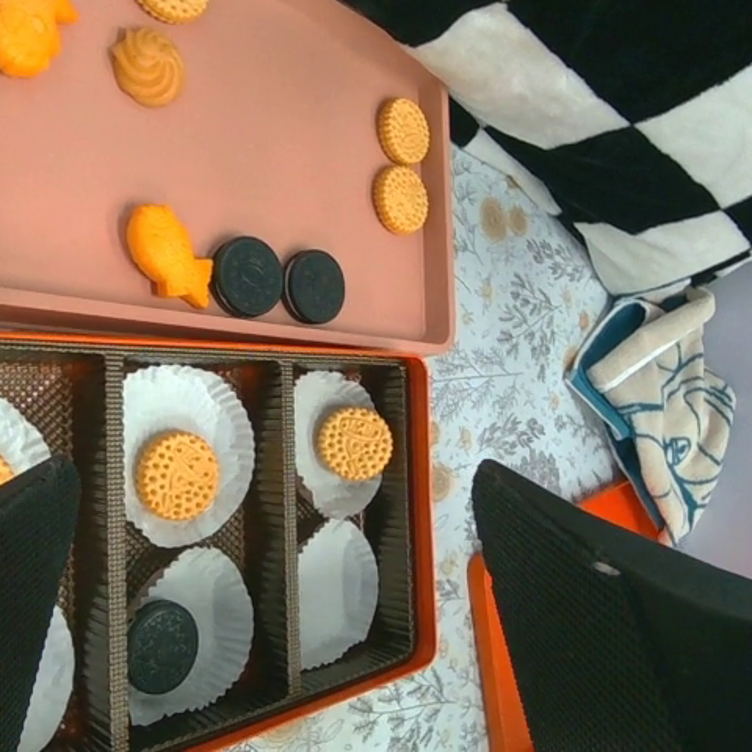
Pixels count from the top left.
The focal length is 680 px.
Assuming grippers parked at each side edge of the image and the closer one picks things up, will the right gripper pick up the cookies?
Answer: no
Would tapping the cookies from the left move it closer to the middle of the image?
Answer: yes
